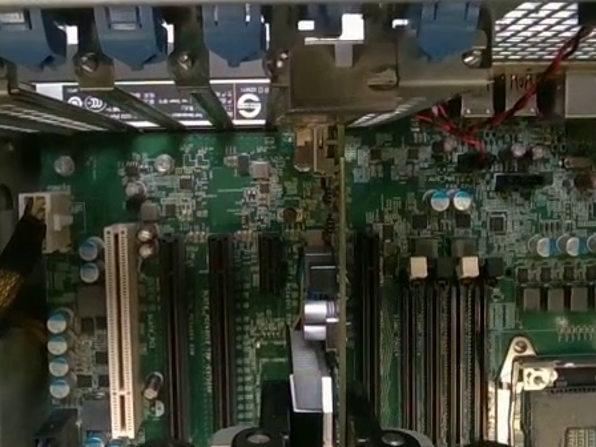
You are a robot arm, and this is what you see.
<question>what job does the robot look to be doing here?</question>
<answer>It seems to be inserting or removing an expansion card in a computer motherboard.</answer>
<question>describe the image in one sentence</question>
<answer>A top-down view inside a computer case shows a green motherboard with expansion slots, memory slots, blue clips along the top and a card standing upright in the middle, with dark gripper parts at the bottom edge.</answer>
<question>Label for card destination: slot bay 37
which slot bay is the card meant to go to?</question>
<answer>slot bay 37</answer>
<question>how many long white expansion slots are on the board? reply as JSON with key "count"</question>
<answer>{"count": 1}</answer>
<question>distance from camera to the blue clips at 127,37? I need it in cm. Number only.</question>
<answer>9.4</answer>
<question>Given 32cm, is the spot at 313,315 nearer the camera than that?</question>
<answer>yes</answer>
